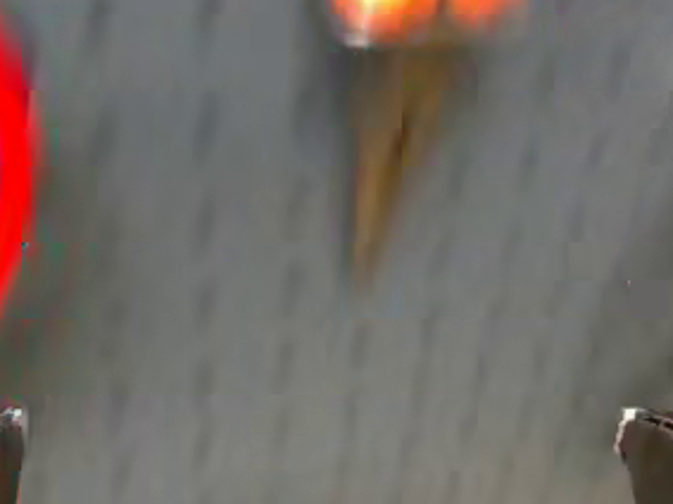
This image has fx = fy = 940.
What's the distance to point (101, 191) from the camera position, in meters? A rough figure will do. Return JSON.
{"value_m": 0.20}
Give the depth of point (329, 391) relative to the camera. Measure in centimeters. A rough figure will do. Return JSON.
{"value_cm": 26}
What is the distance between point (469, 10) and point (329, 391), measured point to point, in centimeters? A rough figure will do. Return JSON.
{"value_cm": 11}
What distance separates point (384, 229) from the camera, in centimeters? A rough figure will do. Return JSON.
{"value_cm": 24}
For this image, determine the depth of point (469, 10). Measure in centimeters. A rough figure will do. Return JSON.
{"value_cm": 22}
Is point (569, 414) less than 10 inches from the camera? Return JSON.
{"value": false}
